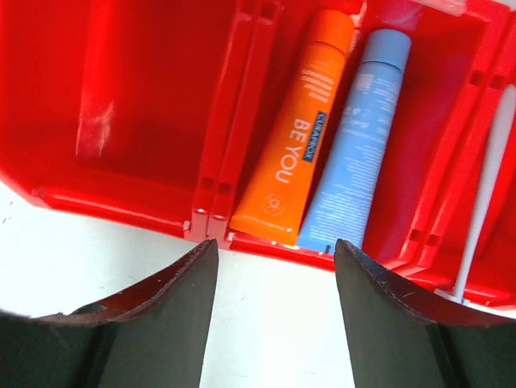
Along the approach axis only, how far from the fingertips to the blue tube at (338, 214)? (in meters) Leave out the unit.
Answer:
0.057
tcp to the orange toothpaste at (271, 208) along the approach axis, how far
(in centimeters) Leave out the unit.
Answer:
5.3
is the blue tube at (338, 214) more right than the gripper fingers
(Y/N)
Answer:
Y
